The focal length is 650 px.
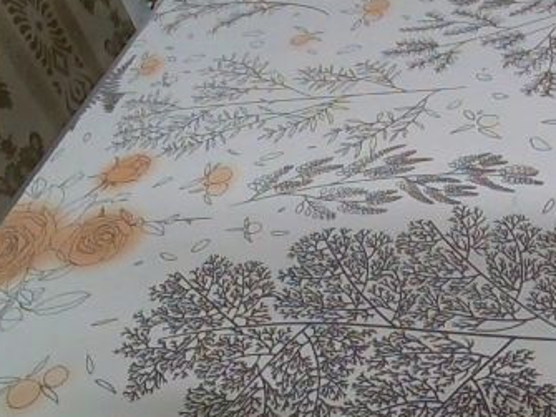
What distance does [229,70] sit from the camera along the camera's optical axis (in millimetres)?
325

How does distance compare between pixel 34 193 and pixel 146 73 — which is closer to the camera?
pixel 34 193

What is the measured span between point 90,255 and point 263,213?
0.068 m

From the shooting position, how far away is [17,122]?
0.393m

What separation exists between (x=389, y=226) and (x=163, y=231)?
0.086m

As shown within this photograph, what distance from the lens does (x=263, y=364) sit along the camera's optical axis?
0.194 metres

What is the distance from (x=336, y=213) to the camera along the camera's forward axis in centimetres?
23.3

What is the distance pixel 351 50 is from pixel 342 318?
0.155m

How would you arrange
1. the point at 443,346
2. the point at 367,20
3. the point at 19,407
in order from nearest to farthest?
the point at 443,346
the point at 19,407
the point at 367,20

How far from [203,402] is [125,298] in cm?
5.7

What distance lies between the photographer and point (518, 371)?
16.7cm

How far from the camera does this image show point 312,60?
1.021 ft

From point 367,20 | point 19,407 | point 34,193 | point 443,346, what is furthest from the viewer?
point 367,20

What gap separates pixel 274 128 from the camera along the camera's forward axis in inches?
10.99

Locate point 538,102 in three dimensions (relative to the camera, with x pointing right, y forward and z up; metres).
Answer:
(0.101, 0.246, 0.041)

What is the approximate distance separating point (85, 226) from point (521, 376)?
0.582 feet

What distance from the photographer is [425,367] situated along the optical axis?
176 millimetres

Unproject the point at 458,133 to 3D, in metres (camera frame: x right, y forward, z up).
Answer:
(0.069, 0.246, 0.028)

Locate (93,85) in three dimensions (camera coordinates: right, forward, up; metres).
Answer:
(-0.119, 0.454, 0.079)

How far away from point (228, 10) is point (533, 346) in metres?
0.265

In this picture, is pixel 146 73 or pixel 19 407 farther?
pixel 146 73

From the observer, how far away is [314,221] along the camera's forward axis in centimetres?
23.2

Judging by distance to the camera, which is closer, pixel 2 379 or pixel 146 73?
pixel 2 379
